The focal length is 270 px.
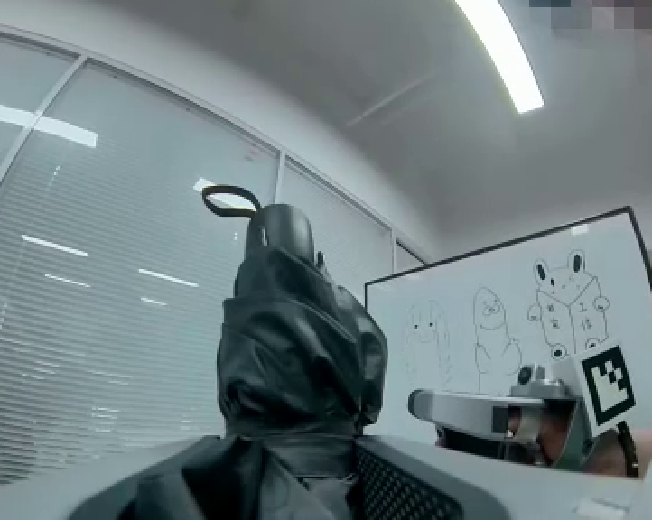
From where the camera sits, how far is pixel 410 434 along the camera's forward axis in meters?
1.014

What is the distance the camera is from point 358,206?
6.645 feet

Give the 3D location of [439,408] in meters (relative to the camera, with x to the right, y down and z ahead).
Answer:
(0.094, 0.114, 0.191)

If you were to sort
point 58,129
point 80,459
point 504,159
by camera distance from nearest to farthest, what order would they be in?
1. point 80,459
2. point 58,129
3. point 504,159

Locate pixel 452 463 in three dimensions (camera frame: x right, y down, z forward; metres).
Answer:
(0.044, 0.064, 0.071)

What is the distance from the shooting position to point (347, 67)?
2.038 m

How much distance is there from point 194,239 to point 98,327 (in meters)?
0.498

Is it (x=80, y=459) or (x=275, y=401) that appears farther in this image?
(x=80, y=459)

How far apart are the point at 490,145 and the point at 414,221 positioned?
115.1 cm

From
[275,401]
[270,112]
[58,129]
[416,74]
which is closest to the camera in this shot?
[275,401]

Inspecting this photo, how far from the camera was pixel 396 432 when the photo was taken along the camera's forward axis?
106.0cm

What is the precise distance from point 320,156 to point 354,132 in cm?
66.4

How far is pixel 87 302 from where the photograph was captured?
0.669 m

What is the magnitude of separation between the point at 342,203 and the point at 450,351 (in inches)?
47.06

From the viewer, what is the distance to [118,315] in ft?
2.397

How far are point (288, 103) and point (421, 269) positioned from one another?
142.8cm

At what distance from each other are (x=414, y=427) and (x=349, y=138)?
2.148m

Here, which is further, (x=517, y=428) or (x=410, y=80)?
(x=410, y=80)

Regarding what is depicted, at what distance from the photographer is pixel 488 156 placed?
274.6cm

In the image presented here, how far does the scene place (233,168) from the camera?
1.283 meters

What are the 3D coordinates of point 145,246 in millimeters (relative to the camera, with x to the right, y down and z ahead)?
(-650, -68, 868)

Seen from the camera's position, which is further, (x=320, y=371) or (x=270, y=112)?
(x=270, y=112)

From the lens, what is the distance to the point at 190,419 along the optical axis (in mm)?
786
